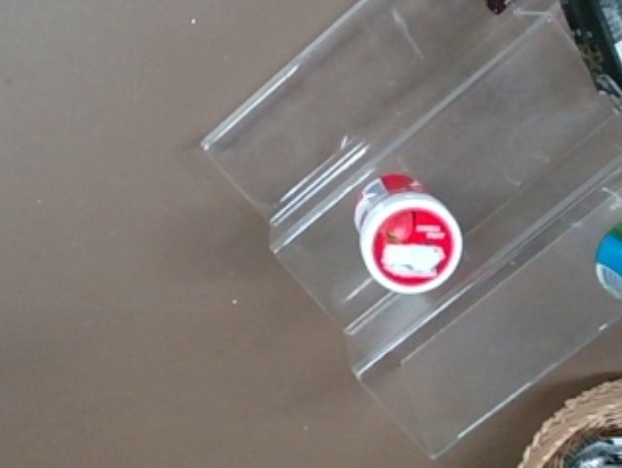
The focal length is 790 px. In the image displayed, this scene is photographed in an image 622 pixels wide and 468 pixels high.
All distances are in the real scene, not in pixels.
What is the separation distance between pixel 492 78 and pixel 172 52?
0.224 metres

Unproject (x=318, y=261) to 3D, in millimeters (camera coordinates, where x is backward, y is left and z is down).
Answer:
(-563, -6, 20)

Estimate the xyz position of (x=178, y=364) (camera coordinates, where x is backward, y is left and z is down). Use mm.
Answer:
(-606, 102, 101)

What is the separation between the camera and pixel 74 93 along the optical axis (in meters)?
0.551

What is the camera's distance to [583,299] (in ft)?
1.705

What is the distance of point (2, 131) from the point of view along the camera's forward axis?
55.8 cm

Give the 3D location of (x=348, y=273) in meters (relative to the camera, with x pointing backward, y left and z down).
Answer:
(-0.566, -0.027, 0.028)

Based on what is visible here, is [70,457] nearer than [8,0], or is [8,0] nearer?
[8,0]

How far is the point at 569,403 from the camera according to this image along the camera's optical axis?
60.4cm

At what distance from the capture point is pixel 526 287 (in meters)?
0.532

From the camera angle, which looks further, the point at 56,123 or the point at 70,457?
the point at 70,457

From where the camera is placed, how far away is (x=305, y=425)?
0.620 metres

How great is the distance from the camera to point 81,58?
54.4 centimetres

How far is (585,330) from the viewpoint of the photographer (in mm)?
518

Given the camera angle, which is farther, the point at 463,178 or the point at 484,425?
the point at 484,425

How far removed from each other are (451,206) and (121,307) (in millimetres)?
258

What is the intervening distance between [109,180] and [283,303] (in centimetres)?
15.6

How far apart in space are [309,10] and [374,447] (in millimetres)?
340

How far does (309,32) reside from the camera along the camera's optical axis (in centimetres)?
54.1

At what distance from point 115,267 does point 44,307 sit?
0.063 meters

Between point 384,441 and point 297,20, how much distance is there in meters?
0.332
